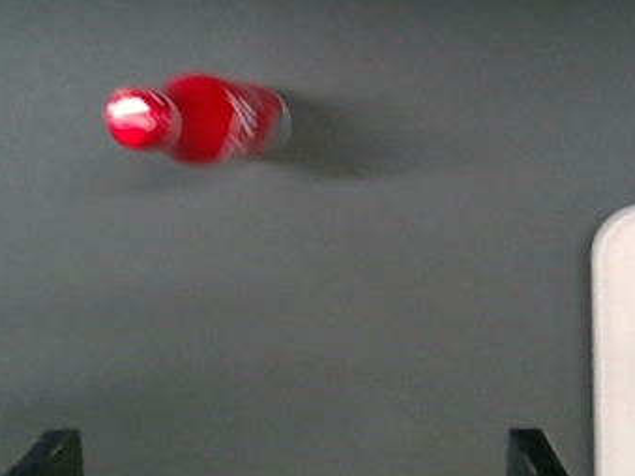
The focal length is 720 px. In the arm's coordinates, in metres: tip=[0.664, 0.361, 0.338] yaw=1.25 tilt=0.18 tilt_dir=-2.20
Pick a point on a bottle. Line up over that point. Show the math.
Bottle: at (205, 119)
Going straight down, the gripper lands at: (406, 232)
Error right in the picture ~ -0.092 m
Error up in the picture ~ 0.077 m
Picture right, in the arm's axes = (cos(yaw), sin(yaw)) = (cos(1.25), sin(1.25)) = (0.315, 0.949)
Picture up, in the arm's axes = (-sin(yaw), cos(yaw)) = (-0.949, 0.315)
Move = error right * picture right + error up * picture up = -0.092 * (0.315, 0.949) + 0.077 * (-0.949, 0.315) = (-0.102, -0.063) m
New position = tip + move = (0.664, 0.361) + (-0.102, -0.063) = (0.562, 0.298) m
Distance to move = sqrt((-0.102)**2 + (-0.063)**2) = 0.120 m
Lined up already (within 0.02 m)? 0.120 >= 0.02, so no
